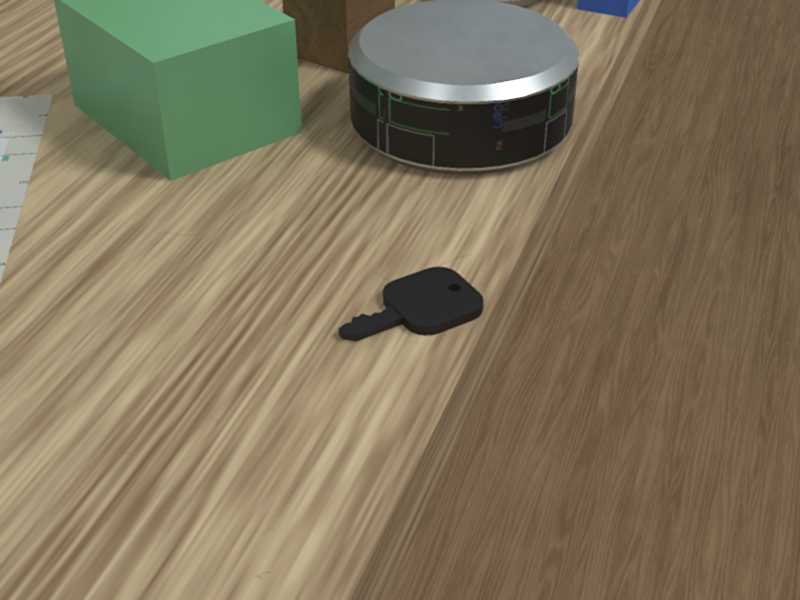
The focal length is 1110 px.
depth from camera for pixel (x=628, y=578)
(in cm) Answer: 136.8 cm
Quick one: depth of pixel (x=343, y=276), in cm? Answer: 34.8 cm
How far apart, point to point, are the can located at (x=462, y=85) and the key located at (x=420, y=305), in cm? Answer: 8.9 cm
